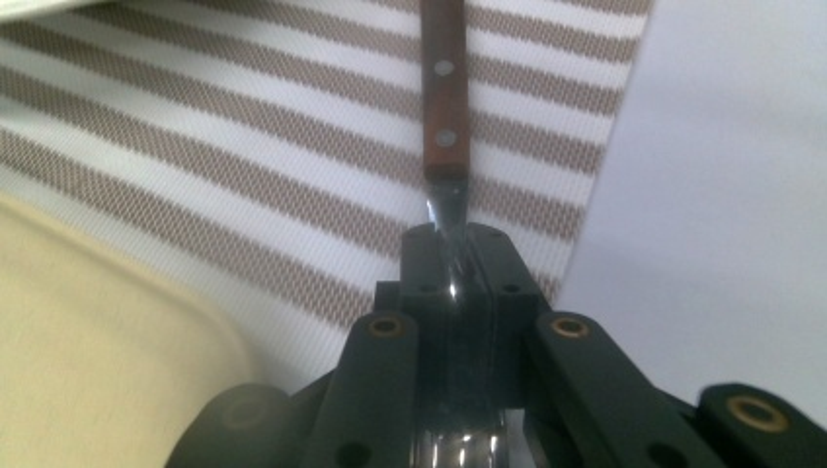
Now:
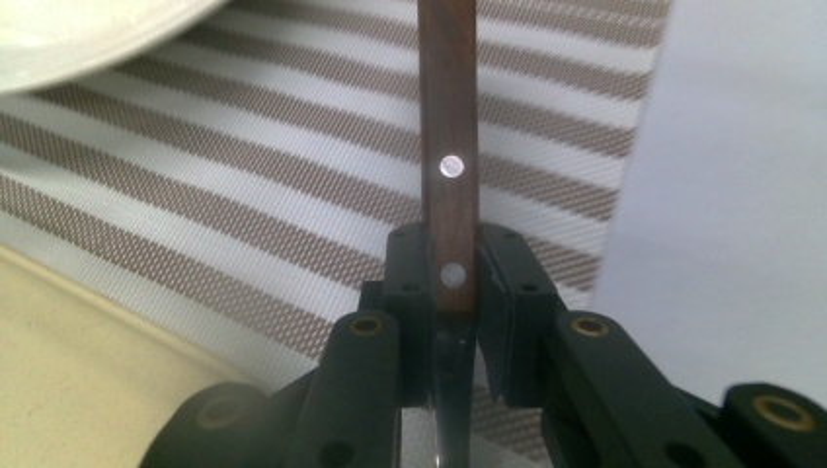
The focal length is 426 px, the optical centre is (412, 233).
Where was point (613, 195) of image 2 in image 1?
[595, 150]
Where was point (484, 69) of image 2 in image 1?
[474, 31]
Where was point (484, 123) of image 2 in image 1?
[474, 81]
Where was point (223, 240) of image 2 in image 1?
[206, 185]
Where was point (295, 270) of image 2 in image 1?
[279, 213]
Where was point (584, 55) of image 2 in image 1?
[570, 22]
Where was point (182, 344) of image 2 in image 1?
[159, 281]
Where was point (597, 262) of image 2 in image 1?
[579, 210]
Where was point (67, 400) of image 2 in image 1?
[33, 336]
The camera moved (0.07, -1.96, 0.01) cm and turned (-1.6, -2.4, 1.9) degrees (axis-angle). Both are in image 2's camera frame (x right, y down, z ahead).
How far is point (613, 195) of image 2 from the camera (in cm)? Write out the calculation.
In image 1: (595, 150)
Lens distortion: small
Corrected for the turn = (595, 150) rotated by (1.6, 2.4, -1.9) degrees = (615, 129)
Parallax in y = 129 - 195 = -66 px
Pixels from centre = 129 - 233 = -104 px
Depth = (focal length × move down - pixels from centre × move ahead) / parallax = (426 × (-1.96) - (-104) × 0.01) / (-66) = (-834.96 - (-1.04)) / (-66) = -833.92 / (-66) = 12.6 cm
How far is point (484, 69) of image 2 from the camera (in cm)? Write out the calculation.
In image 1: (474, 31)
Lens distortion: small
Corrected for the turn = (474, 31) rotated by (1.6, 2.4, -1.9) degrees = (486, 13)
Parallax in y = 13 - 69 = -56 px
Pixels from centre = 13 - 233 = -220 px
Depth = (focal length × move down - pixels from centre × move ahead) / parallax = (426 × (-1.96) - (-220) × 0.01) / (-56) = (-834.96 - (-2.2)) / (-56) = -832.76 / (-56) = 14.9 cm
